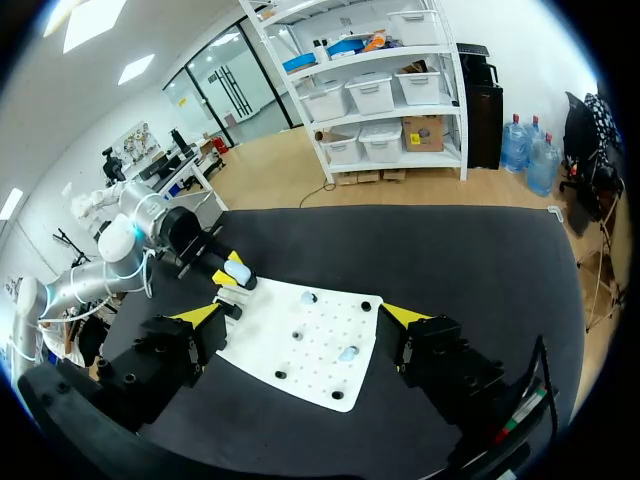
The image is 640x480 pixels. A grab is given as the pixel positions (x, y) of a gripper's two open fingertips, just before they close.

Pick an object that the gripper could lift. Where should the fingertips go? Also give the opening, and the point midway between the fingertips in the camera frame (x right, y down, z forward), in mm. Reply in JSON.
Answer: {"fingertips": [[340, 346], [359, 364]], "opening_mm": 35, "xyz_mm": [50, 147, 221]}

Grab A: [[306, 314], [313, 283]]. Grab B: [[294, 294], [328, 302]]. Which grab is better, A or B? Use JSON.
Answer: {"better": "A", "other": "slips"}

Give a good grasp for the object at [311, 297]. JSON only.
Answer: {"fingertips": [[304, 309], [311, 287]]}

